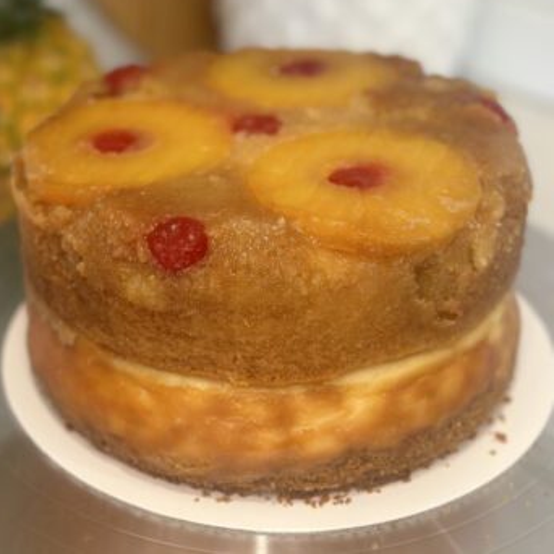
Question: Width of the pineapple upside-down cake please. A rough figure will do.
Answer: 18 cm

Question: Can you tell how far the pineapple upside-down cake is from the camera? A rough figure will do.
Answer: 63 cm

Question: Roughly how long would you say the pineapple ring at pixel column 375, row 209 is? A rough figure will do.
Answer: 8 cm

